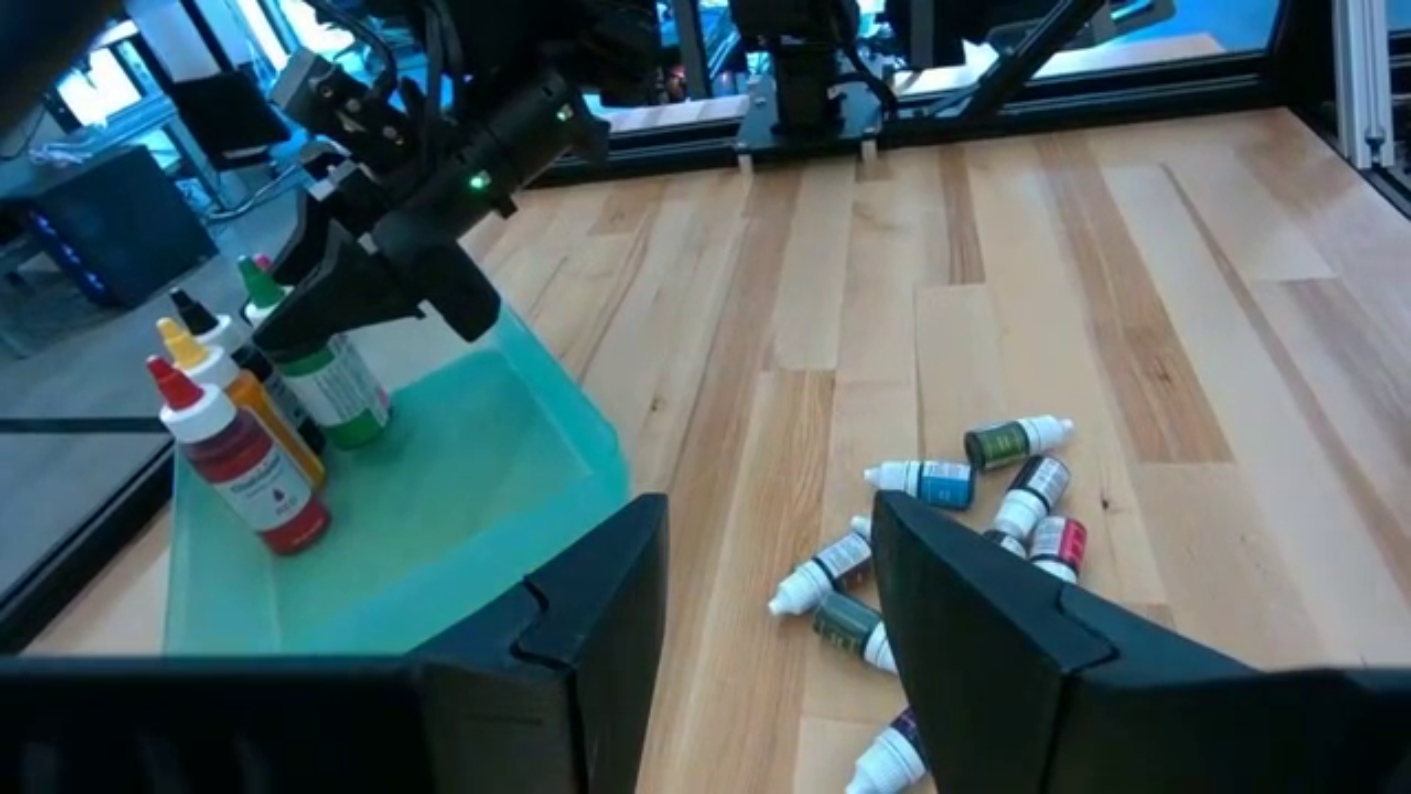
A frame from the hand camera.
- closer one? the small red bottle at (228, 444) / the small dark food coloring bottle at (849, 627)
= small dark food coloring bottle
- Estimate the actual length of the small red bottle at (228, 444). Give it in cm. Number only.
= 11.8
